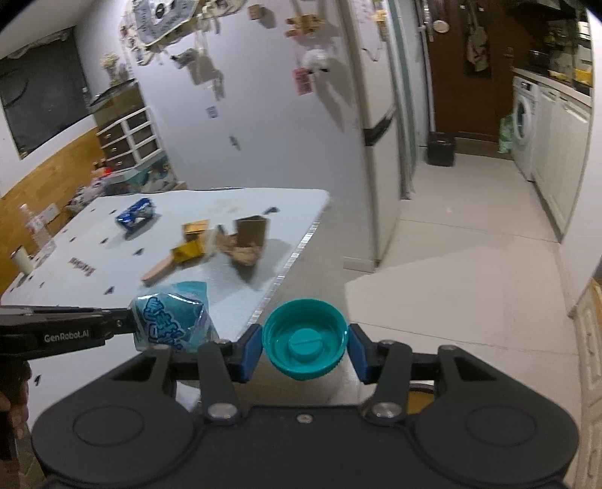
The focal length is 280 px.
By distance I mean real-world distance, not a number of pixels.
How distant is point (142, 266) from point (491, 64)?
3.071 metres

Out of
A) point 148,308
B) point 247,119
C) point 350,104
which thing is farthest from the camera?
point 247,119

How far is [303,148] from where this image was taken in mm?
1069

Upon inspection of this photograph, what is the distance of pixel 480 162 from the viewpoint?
6.682ft

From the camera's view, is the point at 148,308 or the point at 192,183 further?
the point at 192,183

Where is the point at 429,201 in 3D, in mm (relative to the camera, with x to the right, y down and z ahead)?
(824, -408, 1742)

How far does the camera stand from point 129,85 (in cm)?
107.6

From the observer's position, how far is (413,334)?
1.066 m

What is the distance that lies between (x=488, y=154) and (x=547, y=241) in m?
1.337

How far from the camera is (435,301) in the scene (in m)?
1.163

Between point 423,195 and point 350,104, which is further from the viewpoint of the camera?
point 423,195

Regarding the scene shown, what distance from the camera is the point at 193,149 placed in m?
1.313

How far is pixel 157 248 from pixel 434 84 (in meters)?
2.844

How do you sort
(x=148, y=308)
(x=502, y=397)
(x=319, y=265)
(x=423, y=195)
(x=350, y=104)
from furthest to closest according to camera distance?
(x=423, y=195) → (x=350, y=104) → (x=319, y=265) → (x=148, y=308) → (x=502, y=397)

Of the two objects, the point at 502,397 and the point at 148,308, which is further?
the point at 148,308

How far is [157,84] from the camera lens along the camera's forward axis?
108.4cm

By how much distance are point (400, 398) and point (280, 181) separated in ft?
4.090

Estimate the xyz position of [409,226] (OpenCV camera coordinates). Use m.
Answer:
(0.608, -0.212, 1.590)

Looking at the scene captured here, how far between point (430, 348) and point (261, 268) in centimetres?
88.3

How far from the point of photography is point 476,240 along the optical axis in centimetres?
137.4

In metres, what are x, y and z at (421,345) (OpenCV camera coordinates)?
(0.458, 0.335, 1.023)

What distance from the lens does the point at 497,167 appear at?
1933mm

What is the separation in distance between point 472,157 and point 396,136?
4.268ft
